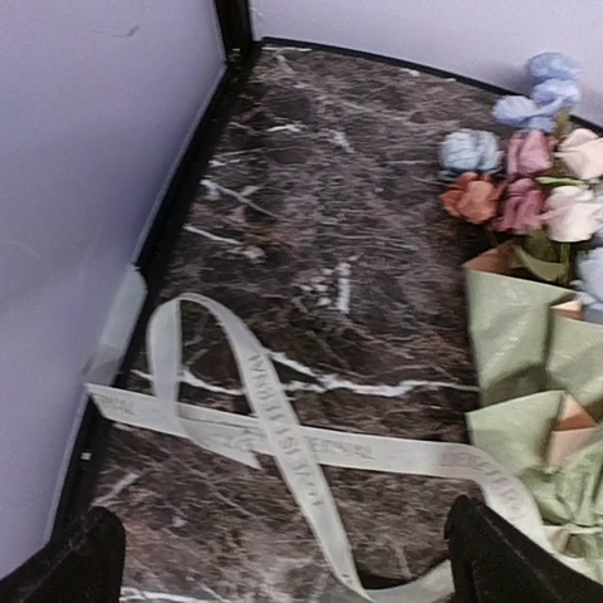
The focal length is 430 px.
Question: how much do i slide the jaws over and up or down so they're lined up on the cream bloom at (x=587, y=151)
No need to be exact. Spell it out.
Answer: right two hundred thirty-seven millimetres and up eighty-nine millimetres

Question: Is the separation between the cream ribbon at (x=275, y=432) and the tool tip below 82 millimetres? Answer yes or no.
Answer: no

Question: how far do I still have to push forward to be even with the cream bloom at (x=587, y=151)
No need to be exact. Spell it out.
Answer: two hundred twenty-four millimetres

